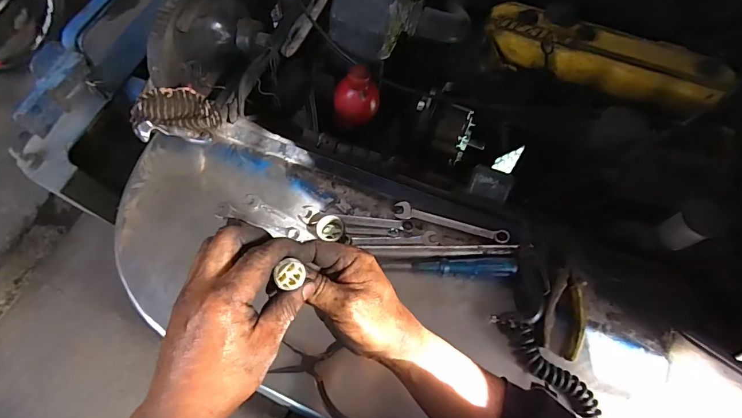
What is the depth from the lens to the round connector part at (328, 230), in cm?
59.8
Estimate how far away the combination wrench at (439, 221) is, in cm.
59.7
